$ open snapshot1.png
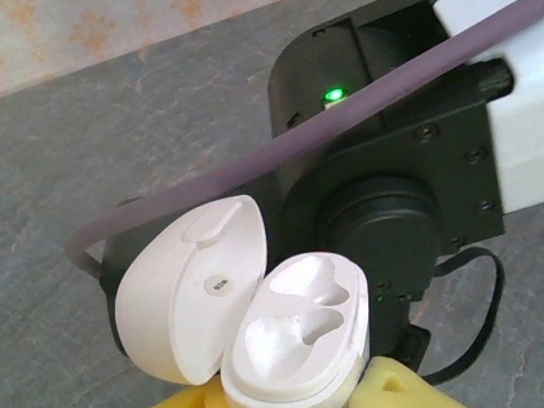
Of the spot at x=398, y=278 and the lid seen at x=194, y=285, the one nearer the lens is the lid seen at x=194, y=285.
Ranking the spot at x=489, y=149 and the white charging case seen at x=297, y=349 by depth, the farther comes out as the spot at x=489, y=149.
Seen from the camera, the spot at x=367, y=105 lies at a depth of 12.5 cm.
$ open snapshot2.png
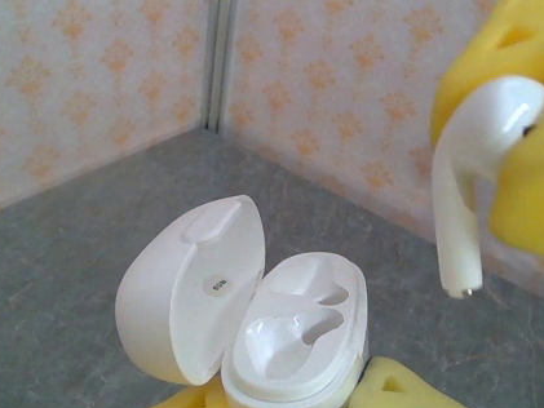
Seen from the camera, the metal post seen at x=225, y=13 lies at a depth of 85.6 cm.
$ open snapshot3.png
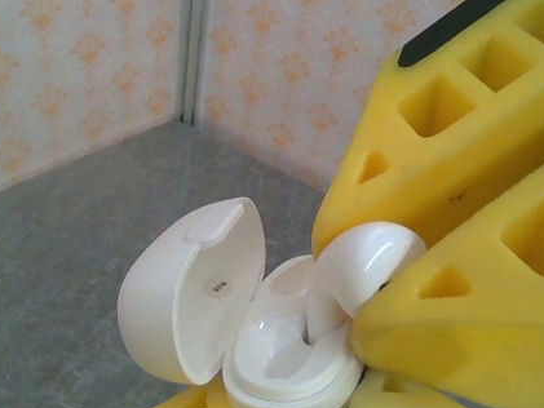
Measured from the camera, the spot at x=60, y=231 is 65.0 cm away.
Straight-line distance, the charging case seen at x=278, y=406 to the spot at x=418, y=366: 2.1 cm.
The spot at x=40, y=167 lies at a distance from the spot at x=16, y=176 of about 3.8 cm.
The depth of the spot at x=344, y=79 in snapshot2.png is 80.3 cm.
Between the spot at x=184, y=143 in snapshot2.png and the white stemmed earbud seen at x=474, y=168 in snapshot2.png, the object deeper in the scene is the spot at x=184, y=143 in snapshot2.png.
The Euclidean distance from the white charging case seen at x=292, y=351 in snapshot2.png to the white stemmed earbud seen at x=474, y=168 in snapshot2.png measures 4.0 cm.
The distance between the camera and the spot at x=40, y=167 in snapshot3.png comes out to 75.0 cm.
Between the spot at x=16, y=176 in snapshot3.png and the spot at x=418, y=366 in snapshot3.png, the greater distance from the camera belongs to the spot at x=16, y=176 in snapshot3.png.
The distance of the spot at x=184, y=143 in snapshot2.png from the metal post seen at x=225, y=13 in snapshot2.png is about 23.1 cm.
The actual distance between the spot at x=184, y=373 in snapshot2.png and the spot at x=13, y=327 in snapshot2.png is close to 53.0 cm.
